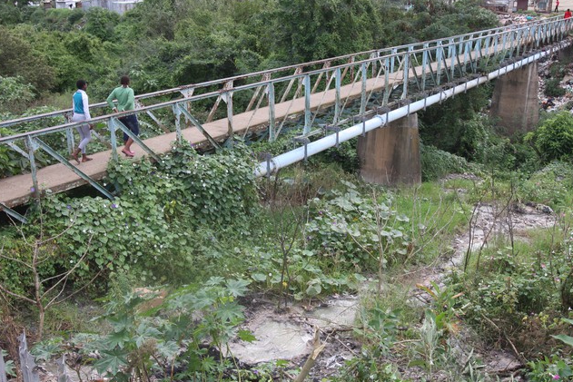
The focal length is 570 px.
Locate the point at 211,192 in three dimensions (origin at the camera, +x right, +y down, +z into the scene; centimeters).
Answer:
(-101, 2, 765)

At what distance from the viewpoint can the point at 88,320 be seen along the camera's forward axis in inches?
214

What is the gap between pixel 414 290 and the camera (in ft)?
21.4

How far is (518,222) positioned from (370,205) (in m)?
3.37

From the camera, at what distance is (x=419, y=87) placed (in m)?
14.5

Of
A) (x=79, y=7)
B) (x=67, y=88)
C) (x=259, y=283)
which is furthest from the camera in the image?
(x=79, y=7)

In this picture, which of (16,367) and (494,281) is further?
(494,281)

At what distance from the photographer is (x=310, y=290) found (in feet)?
20.3

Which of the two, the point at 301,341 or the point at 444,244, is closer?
the point at 301,341

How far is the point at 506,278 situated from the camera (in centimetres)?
587

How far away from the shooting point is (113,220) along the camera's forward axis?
6.46 metres

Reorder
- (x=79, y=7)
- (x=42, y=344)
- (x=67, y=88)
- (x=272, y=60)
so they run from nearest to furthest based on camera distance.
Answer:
(x=42, y=344) → (x=272, y=60) → (x=67, y=88) → (x=79, y=7)

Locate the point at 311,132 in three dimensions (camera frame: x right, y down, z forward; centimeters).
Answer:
(46, -105, 1021)

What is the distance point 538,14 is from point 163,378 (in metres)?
43.9

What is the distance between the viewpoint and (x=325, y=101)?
38.7 feet

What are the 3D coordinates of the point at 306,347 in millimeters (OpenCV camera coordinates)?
(184, 1442, 5292)

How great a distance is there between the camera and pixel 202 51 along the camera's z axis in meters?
20.2

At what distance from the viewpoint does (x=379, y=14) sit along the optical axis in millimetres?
22830

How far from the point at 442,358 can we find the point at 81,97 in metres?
5.70

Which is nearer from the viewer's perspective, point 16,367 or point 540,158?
point 16,367

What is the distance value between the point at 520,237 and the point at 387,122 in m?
4.21

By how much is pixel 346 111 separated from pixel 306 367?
33.2 feet

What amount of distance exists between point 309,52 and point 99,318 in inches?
627
